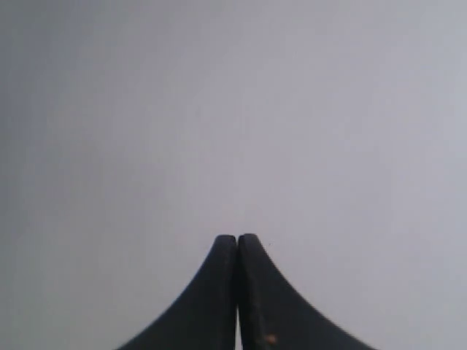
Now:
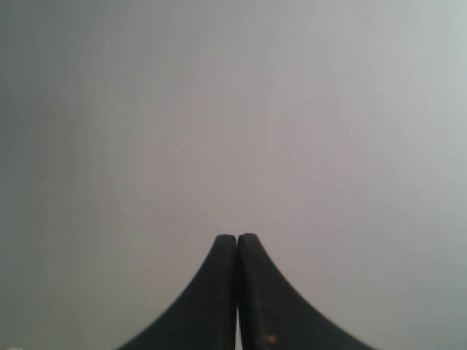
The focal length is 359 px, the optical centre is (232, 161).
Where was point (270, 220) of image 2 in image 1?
out of view
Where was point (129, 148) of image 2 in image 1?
hidden
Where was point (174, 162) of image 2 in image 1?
hidden
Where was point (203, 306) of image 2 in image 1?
on the gripper
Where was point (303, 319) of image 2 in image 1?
on the gripper
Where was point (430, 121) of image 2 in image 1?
out of view
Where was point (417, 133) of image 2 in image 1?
out of view
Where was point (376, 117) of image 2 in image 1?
out of view
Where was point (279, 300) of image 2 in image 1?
on the gripper
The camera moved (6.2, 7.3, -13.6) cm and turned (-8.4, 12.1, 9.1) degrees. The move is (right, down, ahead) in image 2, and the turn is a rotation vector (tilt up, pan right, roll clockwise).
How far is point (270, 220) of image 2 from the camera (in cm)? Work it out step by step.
Match in image 1: out of view, so can't triangulate
Estimated depth ≈ 47.6 cm
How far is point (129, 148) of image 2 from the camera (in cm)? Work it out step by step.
Match in image 1: hidden, so can't triangulate
Estimated depth ≈ 46.6 cm
